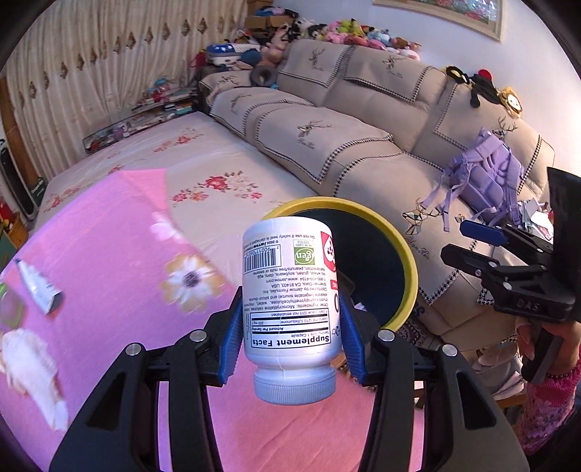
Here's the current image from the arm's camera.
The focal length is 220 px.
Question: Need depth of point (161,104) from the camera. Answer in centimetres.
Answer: Approx. 166.8 centimetres

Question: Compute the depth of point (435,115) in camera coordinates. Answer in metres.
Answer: Approx. 0.895 metres

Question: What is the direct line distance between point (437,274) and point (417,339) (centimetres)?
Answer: Approx. 39.5 centimetres

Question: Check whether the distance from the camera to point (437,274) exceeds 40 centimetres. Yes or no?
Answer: Yes

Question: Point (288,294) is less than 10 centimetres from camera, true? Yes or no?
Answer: Yes

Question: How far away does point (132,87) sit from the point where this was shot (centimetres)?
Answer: Approx. 152.9 centimetres

